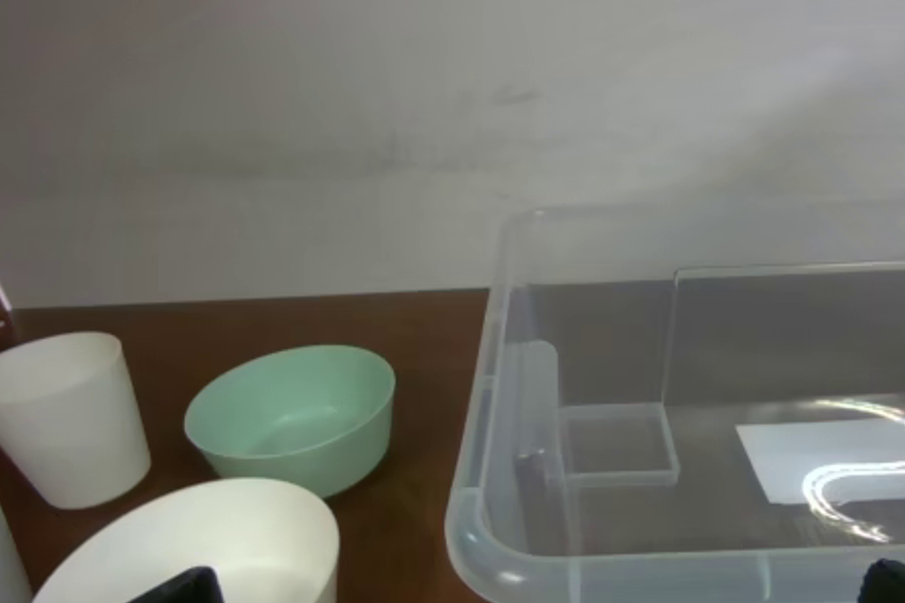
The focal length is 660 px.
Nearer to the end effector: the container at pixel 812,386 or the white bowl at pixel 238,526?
The white bowl.
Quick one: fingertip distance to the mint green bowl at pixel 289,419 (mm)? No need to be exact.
Approx. 377 millimetres.
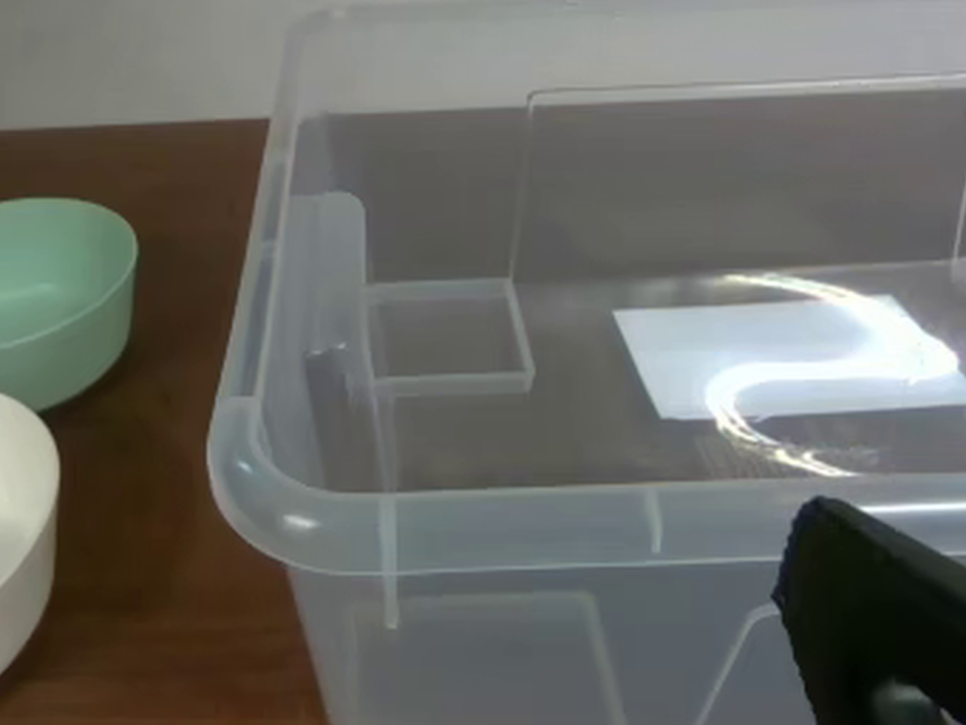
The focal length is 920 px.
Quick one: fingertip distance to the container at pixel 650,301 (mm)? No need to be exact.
Approx. 345 millimetres.
